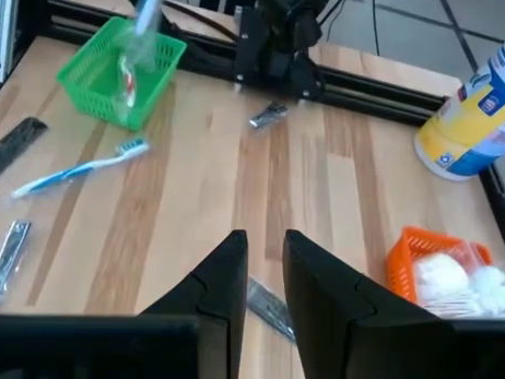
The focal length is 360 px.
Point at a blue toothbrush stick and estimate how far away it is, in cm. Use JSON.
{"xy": [80, 172], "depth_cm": 40.9}
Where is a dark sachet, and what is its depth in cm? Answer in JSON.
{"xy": [0, 158], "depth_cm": 40.0}
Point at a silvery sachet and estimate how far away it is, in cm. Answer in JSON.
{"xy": [267, 306], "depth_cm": 38.1}
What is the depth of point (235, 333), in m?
0.067
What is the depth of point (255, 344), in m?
0.357
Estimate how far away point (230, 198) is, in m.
0.446
